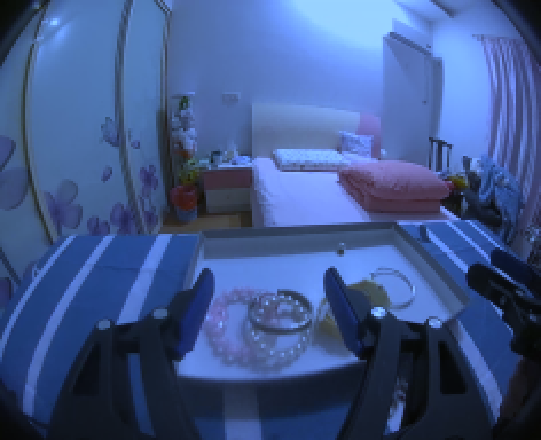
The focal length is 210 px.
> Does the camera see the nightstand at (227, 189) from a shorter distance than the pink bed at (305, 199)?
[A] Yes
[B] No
B
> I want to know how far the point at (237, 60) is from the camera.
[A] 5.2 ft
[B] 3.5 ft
A
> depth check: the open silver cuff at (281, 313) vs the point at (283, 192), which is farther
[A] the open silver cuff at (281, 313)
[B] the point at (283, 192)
B
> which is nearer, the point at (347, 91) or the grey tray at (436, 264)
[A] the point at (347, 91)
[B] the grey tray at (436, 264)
B
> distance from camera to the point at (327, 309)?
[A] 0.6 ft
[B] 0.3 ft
A
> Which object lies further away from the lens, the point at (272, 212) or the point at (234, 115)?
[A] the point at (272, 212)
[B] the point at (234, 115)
B
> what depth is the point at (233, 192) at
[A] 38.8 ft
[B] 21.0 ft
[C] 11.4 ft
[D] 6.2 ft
D
